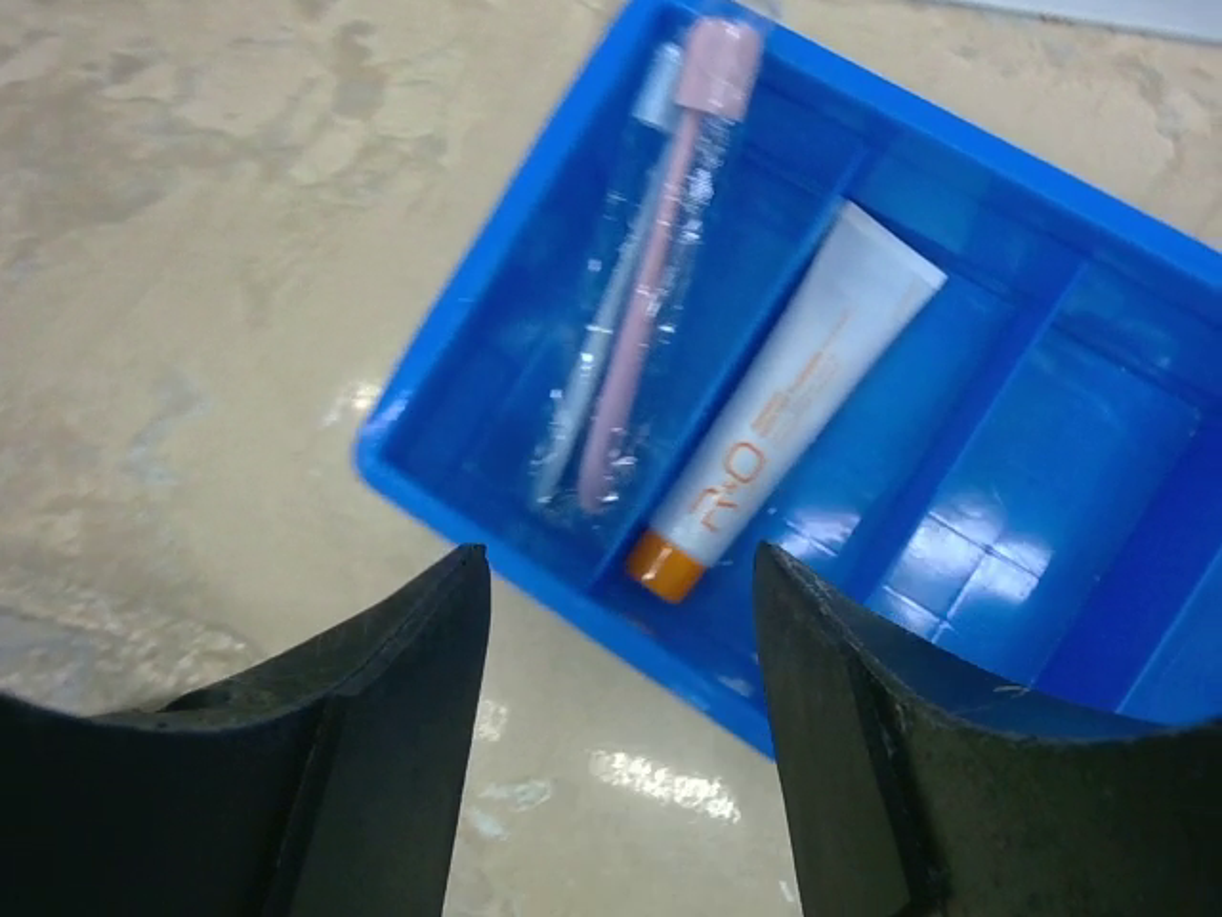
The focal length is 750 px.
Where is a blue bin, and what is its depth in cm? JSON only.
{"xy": [1012, 491], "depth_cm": 29.8}
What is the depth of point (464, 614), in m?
0.12
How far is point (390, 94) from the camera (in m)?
0.35
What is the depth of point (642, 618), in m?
0.29
